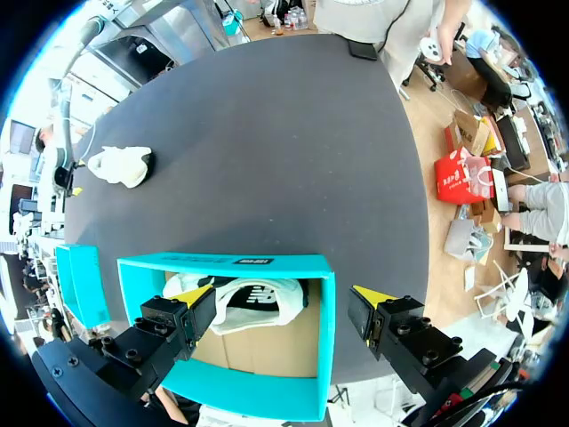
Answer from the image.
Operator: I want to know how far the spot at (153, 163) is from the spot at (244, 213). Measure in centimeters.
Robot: 31.2cm
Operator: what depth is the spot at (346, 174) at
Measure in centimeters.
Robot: 33.7cm
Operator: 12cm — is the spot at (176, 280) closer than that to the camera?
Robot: no
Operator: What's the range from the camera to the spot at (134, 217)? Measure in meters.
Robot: 0.404m
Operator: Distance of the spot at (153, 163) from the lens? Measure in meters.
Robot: 0.406m
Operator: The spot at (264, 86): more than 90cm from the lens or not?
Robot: no
